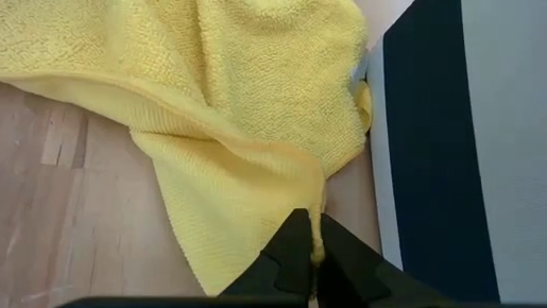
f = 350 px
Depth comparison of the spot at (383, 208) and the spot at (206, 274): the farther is the spot at (383, 208).
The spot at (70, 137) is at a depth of 16.8 cm.
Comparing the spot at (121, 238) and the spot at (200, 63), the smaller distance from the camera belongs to the spot at (121, 238).
